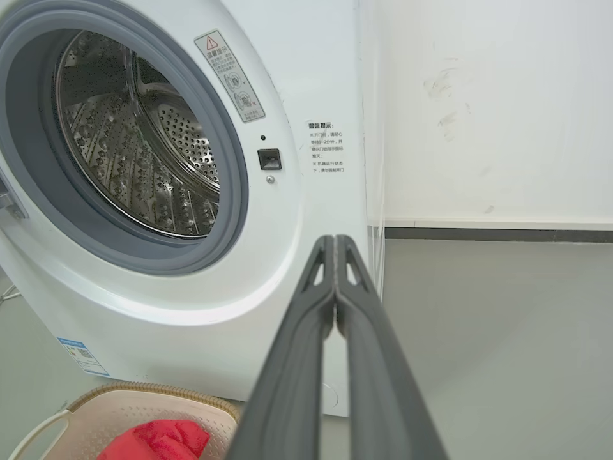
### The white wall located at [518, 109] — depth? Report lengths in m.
0.738 m.

